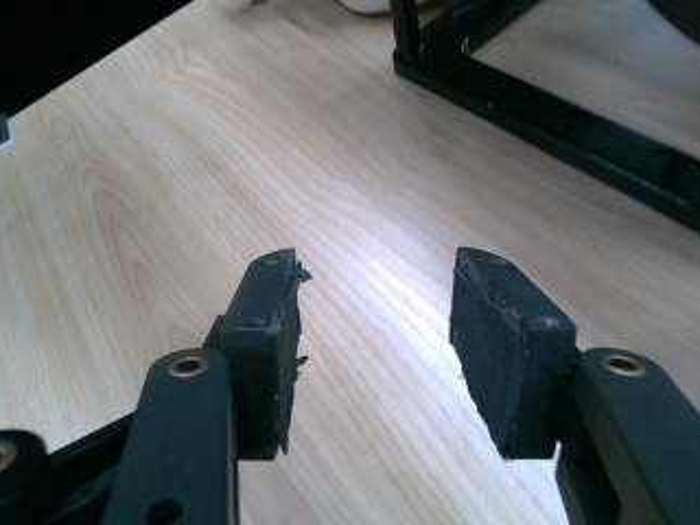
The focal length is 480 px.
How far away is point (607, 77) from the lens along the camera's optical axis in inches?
11.08

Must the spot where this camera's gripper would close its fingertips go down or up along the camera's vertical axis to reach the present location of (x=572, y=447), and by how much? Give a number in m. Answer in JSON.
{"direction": "down", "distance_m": 0.020}

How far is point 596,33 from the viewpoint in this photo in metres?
0.303

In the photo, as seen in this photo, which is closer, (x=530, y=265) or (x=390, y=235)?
(x=530, y=265)

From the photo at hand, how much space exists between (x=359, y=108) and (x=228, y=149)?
0.095 meters

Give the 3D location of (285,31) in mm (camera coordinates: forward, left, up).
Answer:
(392, 54, 192)

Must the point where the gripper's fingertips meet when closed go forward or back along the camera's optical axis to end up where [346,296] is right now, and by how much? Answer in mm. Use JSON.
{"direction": "forward", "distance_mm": 132}

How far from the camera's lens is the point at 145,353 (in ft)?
0.839

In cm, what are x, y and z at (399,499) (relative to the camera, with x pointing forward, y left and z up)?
(19.0, -2.0, -9.5)

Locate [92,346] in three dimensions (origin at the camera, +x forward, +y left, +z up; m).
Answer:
(0.267, 0.147, -0.048)

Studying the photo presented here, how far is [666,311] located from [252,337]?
199mm

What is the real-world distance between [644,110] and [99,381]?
13.05 inches

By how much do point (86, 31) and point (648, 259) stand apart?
568mm

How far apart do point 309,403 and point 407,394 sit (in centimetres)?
4.6

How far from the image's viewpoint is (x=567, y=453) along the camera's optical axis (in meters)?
0.070

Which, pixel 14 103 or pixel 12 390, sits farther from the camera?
pixel 14 103

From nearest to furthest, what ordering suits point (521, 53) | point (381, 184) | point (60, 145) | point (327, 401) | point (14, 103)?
1. point (327, 401)
2. point (381, 184)
3. point (521, 53)
4. point (60, 145)
5. point (14, 103)

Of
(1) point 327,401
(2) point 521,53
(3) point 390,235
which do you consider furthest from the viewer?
(2) point 521,53

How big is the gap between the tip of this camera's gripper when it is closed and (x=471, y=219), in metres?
0.153

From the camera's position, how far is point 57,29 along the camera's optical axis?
497 mm

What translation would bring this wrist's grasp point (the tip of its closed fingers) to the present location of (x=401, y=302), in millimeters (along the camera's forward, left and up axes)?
(123, -19, -14)

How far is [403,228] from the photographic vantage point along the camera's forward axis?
10.18 inches

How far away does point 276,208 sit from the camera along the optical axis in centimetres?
28.9

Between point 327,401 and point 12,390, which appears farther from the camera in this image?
point 12,390

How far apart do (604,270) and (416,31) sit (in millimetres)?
187

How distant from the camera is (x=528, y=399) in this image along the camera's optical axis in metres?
0.074

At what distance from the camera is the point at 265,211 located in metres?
0.290
